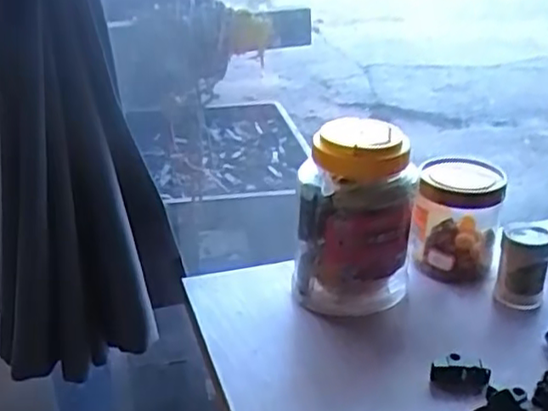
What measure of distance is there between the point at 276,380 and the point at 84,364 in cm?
23.5

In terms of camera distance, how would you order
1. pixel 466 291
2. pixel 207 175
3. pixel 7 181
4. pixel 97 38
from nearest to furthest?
1. pixel 97 38
2. pixel 7 181
3. pixel 466 291
4. pixel 207 175

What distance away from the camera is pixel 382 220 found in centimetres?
59.7

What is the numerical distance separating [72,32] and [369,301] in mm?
355

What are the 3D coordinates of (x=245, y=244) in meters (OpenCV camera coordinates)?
(-0.054, 0.072, 1.270)

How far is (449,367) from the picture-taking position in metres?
0.56

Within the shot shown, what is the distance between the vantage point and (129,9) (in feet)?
2.83

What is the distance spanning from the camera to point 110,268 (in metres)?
0.67

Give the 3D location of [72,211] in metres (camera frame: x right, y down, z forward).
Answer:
(-0.186, 0.005, 0.623)

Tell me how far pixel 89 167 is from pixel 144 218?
0.11 metres

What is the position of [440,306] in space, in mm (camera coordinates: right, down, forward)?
(168, 102, 689)

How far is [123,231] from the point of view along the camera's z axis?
0.64 m

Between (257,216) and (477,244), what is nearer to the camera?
(477,244)

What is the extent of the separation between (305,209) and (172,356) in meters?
0.41

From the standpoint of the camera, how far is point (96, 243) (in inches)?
25.58

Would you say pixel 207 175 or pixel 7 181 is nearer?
pixel 7 181

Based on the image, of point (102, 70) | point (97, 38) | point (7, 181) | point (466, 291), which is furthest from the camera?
point (466, 291)

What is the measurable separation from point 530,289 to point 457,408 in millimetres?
167

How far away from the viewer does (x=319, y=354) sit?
602 mm

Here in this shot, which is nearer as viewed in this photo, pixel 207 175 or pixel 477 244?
pixel 477 244

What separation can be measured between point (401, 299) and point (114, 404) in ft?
2.14

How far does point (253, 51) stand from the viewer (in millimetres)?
1008

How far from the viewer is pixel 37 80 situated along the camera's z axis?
0.50m
